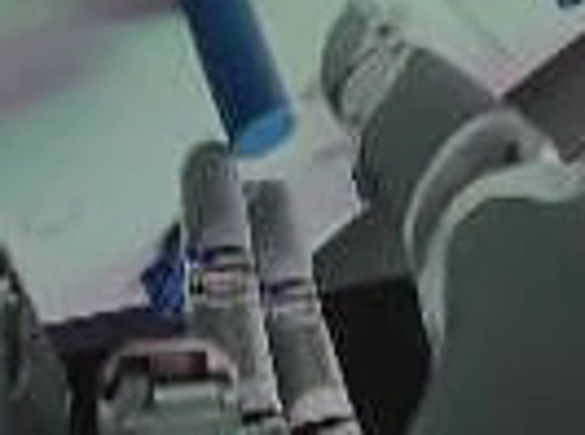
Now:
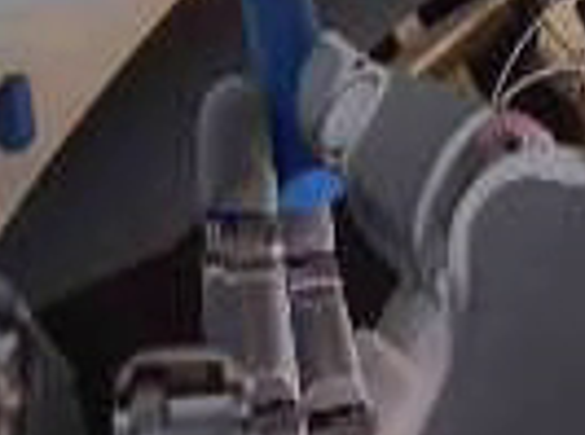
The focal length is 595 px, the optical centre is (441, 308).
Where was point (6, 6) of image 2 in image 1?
[479, 46]
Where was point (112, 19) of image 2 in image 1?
[506, 71]
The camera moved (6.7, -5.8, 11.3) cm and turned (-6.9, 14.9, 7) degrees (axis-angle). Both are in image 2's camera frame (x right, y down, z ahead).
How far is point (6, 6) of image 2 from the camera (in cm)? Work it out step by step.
Match in image 1: (479, 46)
Lens distortion: too large to triangulate
Depth by eye ≈ 14.5 cm
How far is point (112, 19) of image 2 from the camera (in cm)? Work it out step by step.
Match in image 1: (506, 71)
Lens distortion: too large to triangulate
Depth by eye ≈ 20.5 cm
